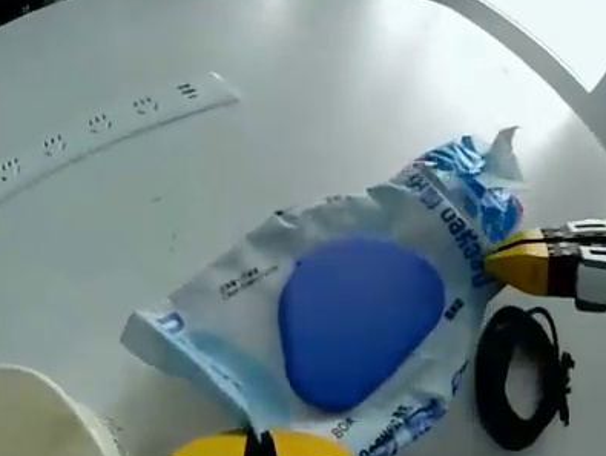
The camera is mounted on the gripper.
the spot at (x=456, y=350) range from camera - 16 cm
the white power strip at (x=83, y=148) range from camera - 23 cm
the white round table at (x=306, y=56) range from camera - 37 cm
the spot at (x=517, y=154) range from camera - 37 cm
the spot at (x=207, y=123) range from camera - 27 cm
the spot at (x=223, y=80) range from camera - 31 cm
